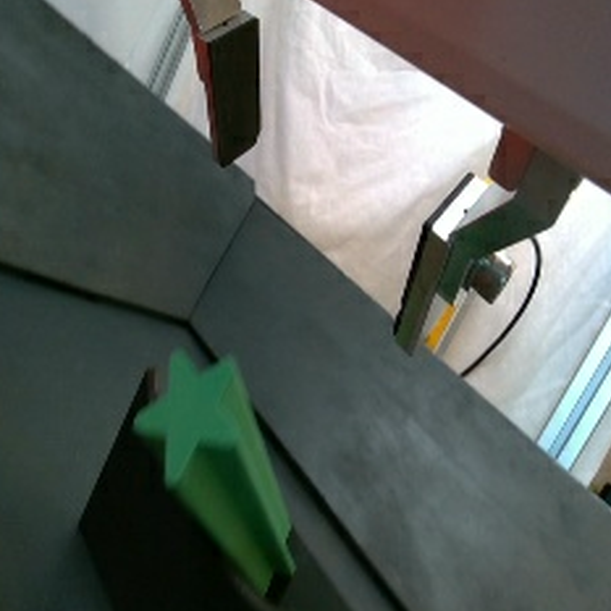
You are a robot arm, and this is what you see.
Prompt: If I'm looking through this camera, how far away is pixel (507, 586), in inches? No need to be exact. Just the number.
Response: 14

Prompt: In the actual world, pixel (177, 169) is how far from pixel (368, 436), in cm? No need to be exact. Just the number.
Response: 33

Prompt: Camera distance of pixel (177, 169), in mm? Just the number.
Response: 509

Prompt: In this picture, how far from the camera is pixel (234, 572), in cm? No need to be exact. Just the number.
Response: 16

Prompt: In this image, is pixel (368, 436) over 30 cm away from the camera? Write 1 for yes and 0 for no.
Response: 1

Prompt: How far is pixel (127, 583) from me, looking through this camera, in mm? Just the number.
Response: 184

